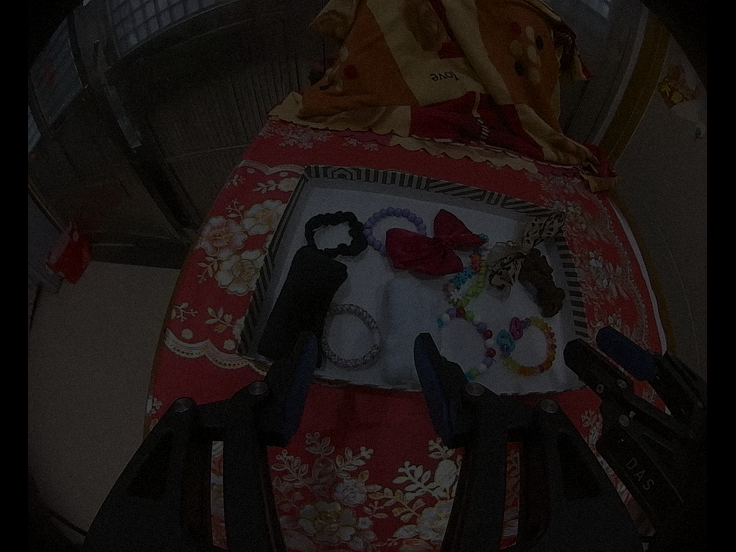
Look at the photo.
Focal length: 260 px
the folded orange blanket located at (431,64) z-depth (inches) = 14
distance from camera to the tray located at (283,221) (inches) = 10
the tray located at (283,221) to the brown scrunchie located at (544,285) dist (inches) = 11
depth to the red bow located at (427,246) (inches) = 10
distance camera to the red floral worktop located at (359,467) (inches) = 7
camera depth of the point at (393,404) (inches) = 8
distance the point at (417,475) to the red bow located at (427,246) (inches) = 9
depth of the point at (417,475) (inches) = 7
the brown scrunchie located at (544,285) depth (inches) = 9
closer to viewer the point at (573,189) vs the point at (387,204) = point at (387,204)
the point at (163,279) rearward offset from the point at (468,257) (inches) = 35
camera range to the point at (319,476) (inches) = 7
